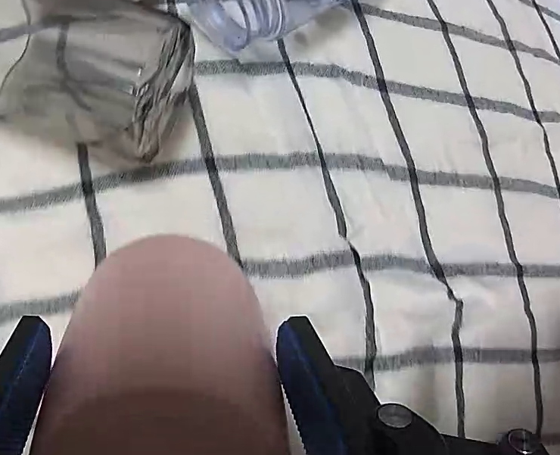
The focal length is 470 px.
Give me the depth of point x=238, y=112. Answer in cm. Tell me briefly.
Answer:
Close to 23.4 cm.
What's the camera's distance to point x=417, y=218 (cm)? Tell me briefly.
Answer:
24.2 cm, roughly.
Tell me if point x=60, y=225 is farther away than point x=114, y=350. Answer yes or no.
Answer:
yes
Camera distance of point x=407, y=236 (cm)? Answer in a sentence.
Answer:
The camera is 23.8 cm from point x=407, y=236.
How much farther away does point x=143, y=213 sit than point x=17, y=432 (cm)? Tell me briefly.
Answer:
Just about 13.3 cm.
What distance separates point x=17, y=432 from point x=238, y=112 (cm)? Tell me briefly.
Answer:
roughly 19.0 cm
